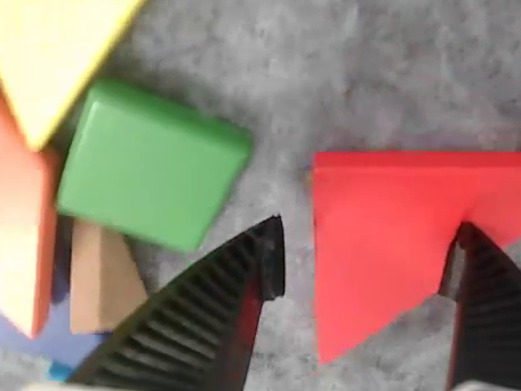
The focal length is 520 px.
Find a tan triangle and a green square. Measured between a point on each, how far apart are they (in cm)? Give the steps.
Tan triangle: pixel (106, 288), depth ≈ 13.0 cm
Green square: pixel (152, 166), depth ≈ 11.4 cm
Difference in the image plane ≈ 3.5 cm
Depth difference = 13.0 − 11.4 = 1.6 cm
Total distance = √(difference in the image plane² + depth difference²) = √(3.5² + 1.6²) = 3.8 cm
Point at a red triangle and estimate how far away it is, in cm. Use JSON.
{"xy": [389, 208], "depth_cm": 12.0}
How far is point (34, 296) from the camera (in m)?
0.13
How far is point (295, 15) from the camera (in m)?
0.10
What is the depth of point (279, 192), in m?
0.13
